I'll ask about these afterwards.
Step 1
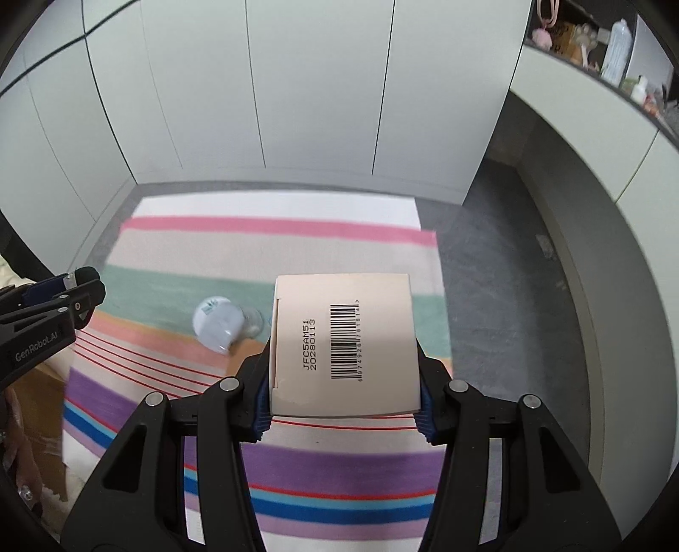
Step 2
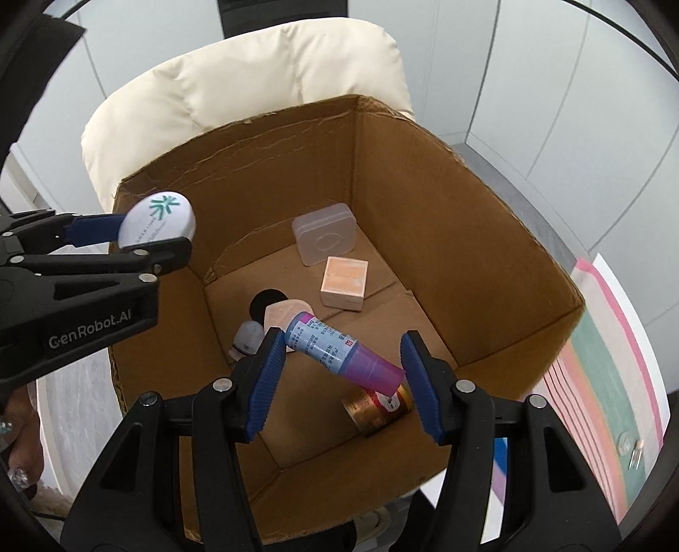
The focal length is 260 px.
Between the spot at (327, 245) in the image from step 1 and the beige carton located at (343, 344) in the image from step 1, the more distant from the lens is the spot at (327, 245) in the image from step 1.
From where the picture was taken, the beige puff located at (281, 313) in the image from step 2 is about 30.8 cm away.
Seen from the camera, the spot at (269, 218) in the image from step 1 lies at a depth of 39.1 cm.
